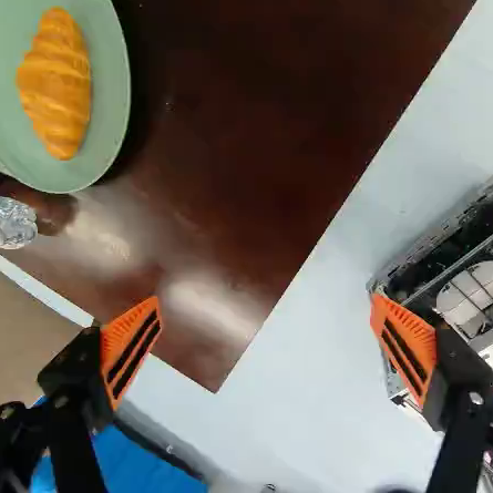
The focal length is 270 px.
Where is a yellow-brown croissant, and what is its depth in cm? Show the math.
Position in the image: (53, 71)
Edges: (53, 8), (53, 155)
Size in pixels = 155 − 8 = 147 px
True size ≈ 13.9 cm
Distance from the camera = focal length × true size / size in pixels = 270 × 13.9 / 147 = 25.5 cm
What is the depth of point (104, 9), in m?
0.24
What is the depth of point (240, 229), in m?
0.30
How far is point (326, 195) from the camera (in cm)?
26.1
